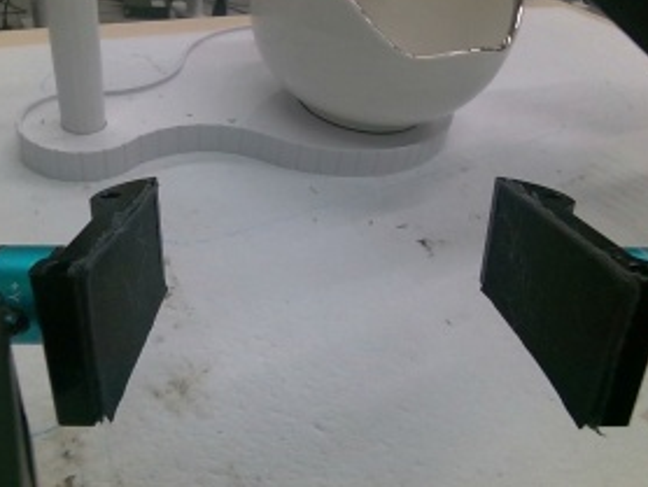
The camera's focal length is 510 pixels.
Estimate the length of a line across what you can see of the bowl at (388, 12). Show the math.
Actual span ≈ 12.7 cm
Edges: (255, 30), (516, 30)
Span in the image = 516 - 255 = 261 px
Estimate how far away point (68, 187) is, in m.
0.225
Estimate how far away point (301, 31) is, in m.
0.227
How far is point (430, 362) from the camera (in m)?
0.180
